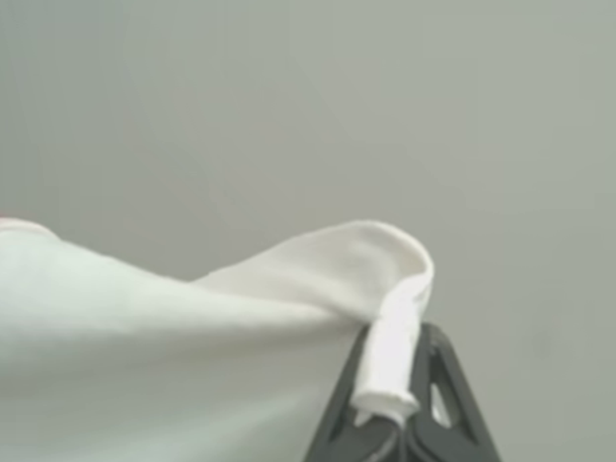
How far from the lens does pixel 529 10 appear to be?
0.420 meters

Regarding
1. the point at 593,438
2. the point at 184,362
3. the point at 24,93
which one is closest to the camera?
the point at 184,362

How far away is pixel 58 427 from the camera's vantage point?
151mm

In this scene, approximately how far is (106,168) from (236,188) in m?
0.117

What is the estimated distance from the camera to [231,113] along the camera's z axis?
52.4 cm

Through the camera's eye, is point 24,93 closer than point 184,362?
No

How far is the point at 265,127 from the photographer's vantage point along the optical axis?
0.516 metres

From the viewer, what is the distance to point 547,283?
44.2 cm

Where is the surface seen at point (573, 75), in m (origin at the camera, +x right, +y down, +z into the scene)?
(0.171, -0.100, 0.416)

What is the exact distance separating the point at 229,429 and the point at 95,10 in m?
0.478

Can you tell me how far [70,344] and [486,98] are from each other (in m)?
0.356

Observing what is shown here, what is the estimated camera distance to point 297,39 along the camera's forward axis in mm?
488

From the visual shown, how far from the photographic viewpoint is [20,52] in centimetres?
57.2

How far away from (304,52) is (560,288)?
248 millimetres

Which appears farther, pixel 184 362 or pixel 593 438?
pixel 593 438

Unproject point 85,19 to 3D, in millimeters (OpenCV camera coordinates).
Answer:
(-172, -165, 546)

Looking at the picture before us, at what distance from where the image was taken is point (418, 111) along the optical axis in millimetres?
457

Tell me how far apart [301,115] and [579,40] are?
0.199 metres

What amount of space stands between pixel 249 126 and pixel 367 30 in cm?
11.9

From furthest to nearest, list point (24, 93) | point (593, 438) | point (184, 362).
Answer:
point (24, 93) → point (593, 438) → point (184, 362)

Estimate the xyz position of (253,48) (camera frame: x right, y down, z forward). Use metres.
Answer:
(-0.039, -0.134, 0.504)

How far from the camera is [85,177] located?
58.1cm
